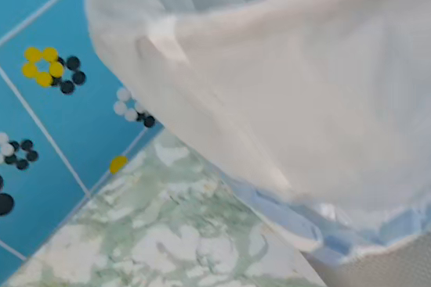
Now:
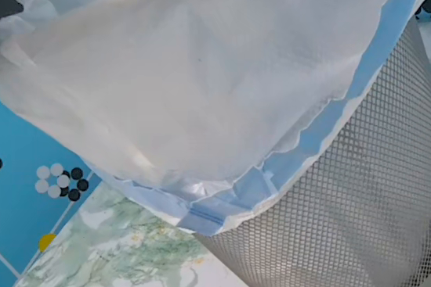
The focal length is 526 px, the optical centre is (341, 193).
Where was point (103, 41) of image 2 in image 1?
[270, 44]
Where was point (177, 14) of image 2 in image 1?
[365, 27]
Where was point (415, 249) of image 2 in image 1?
out of view
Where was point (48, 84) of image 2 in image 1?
[193, 77]
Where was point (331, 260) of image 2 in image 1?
out of view
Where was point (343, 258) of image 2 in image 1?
out of view
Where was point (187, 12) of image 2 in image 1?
[377, 26]
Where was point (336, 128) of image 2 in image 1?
out of view
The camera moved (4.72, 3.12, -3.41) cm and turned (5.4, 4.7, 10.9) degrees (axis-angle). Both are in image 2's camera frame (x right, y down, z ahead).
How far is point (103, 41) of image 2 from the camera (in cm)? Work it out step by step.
In image 1: (270, 44)
Lens distortion: small, but non-square pixels can throw off triangulation
Depth ~ 19.3 cm
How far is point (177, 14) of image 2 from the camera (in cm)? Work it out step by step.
In image 1: (365, 27)
Lens distortion: small, but non-square pixels can throw off triangulation
Depth ~ 19.3 cm
